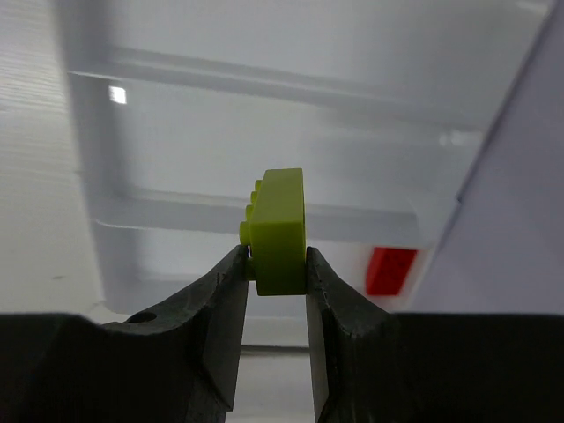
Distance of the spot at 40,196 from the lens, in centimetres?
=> 27.2 centimetres
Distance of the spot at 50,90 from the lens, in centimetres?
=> 22.9 centimetres
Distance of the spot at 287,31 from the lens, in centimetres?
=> 21.7 centimetres
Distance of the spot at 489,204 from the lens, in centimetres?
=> 24.0 centimetres
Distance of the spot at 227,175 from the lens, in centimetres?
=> 27.0 centimetres
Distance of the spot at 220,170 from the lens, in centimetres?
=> 26.7 centimetres
